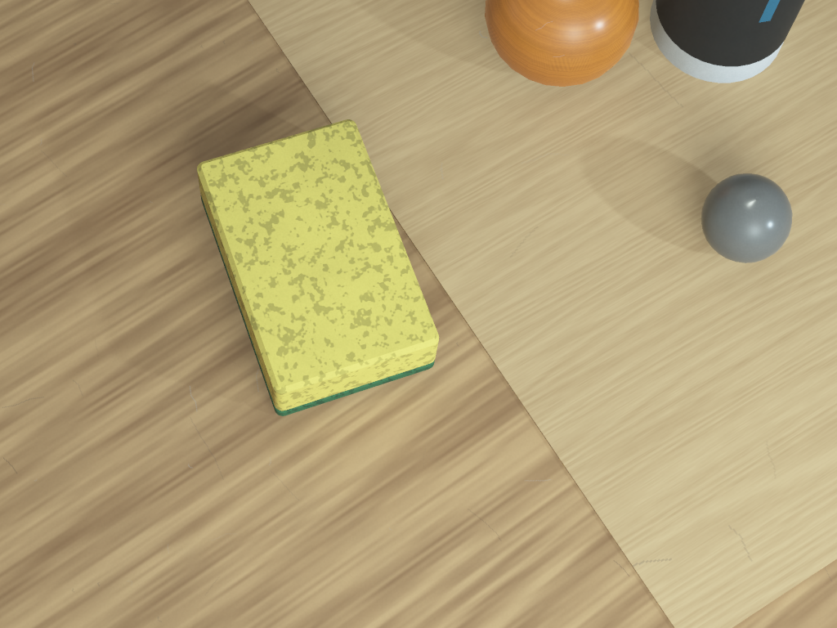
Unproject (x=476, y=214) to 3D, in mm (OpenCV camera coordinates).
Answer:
(25, -44, 735)

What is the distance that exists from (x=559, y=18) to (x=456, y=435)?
0.596 ft

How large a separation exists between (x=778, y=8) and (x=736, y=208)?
0.088 meters

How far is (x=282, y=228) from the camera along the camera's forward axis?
0.693 metres

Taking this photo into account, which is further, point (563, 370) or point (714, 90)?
point (714, 90)

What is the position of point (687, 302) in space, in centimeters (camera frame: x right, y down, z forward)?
(11.7, -0.5, 72.6)

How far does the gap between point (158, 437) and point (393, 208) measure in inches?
5.65

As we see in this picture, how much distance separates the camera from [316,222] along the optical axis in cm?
69.5

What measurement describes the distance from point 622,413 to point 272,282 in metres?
0.157

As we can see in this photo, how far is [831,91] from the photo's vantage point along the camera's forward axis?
0.769 metres

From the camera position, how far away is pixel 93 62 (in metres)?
0.754

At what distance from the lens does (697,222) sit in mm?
741

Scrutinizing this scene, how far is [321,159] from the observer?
0.706m

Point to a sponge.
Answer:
(317, 266)

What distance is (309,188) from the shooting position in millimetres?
700

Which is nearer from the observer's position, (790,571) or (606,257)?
(790,571)

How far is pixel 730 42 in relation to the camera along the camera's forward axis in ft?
2.409
